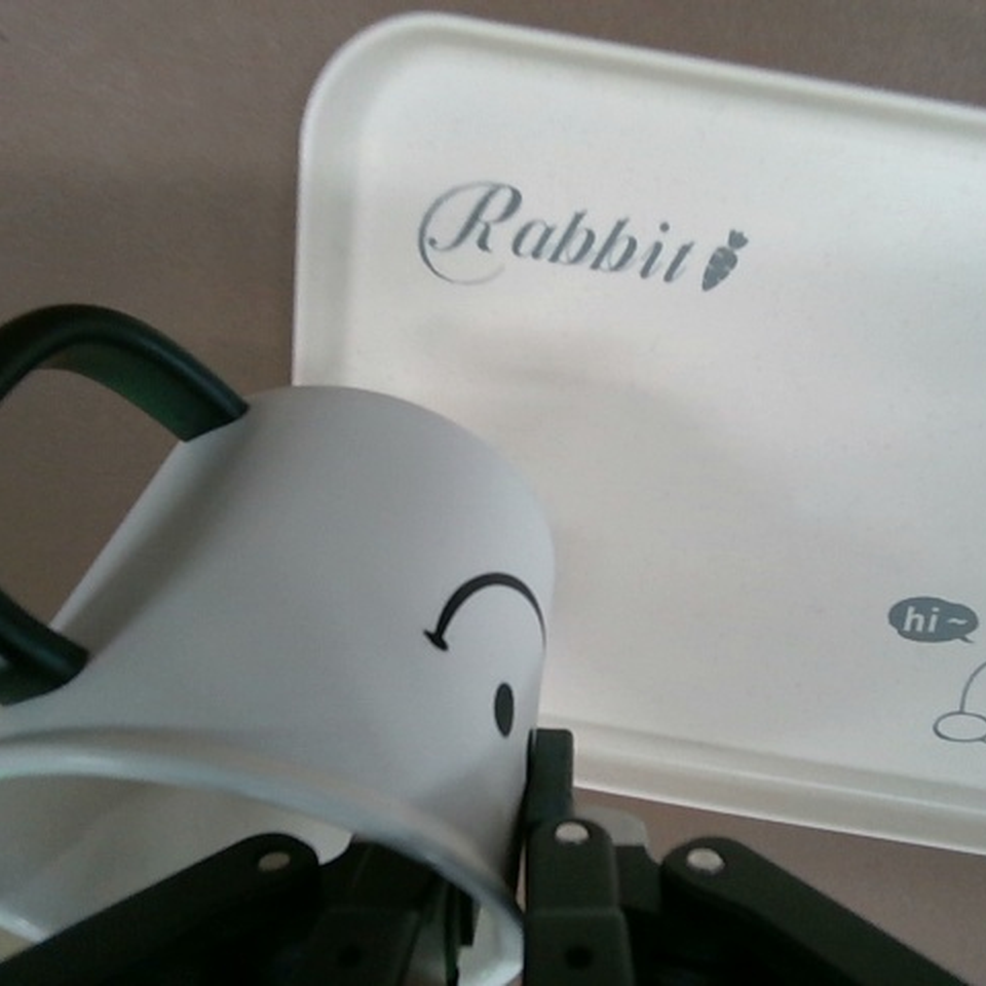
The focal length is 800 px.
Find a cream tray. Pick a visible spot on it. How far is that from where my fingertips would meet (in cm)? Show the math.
Where the fingertips would meet: pixel (511, 803), depth ~ 16.4 cm
Cream tray: pixel (822, 409), depth ~ 22.8 cm
Ahead = object depth - fingertip depth = 22.8 - 16.4 = 6.4 cm
Right of the fingertips ~ 8.5 cm
Down from the fingertips ~ -8.9 cm
Distance = sqrt(ahead**2 + right**2 + down**2) = sqrt(6.4**2 + 8.5**2 + (-8.9)**2) = 13.9 cm
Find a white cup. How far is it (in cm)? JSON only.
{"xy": [290, 617], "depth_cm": 11.3}
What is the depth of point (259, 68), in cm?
20.6
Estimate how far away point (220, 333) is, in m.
0.234
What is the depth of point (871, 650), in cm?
25.7
